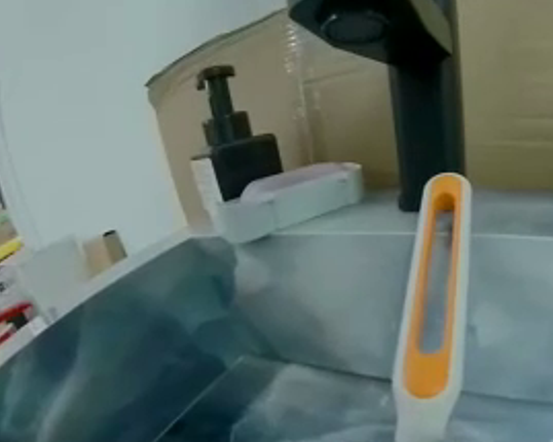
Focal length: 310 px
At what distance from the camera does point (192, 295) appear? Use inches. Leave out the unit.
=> 11.5
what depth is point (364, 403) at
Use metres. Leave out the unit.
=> 0.205
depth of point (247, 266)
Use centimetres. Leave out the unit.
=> 26.3
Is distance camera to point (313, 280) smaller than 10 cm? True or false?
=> false
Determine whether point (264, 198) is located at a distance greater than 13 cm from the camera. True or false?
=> true
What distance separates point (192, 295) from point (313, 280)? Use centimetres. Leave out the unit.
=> 12.6
